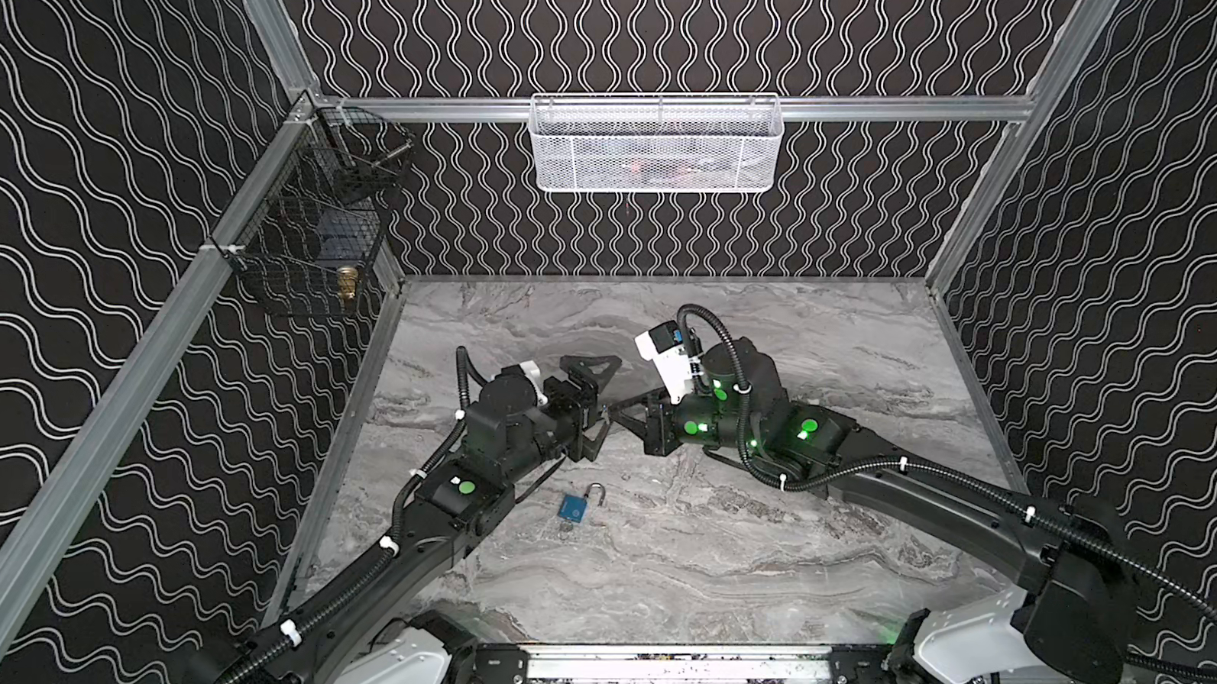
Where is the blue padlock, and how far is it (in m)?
(573, 508), 0.902 m
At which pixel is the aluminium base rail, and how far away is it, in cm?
(516, 682), 75.1 cm
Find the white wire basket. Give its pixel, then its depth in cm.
(724, 149), 95.8 cm
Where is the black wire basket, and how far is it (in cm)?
(309, 244), 94.5 cm
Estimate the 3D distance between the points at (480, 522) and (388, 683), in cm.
17.6
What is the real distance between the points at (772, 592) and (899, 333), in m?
0.592
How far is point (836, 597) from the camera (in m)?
0.830
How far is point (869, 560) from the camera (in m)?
0.862
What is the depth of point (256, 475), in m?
0.816
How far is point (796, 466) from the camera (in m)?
0.550
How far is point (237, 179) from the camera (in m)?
0.780
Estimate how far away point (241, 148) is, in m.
0.797
